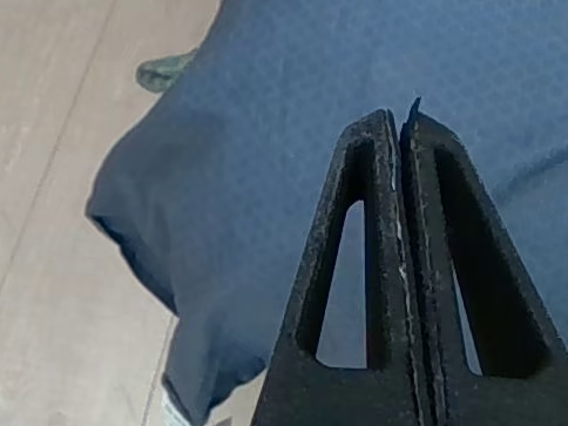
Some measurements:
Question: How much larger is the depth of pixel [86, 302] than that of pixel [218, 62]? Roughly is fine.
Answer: I'd say 57 cm.

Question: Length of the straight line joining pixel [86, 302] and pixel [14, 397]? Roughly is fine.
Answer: Somewhere around 13 cm.

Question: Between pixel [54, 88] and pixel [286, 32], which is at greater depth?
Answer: Pixel [54, 88], by depth.

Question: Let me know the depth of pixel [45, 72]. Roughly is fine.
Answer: That's 108 cm.

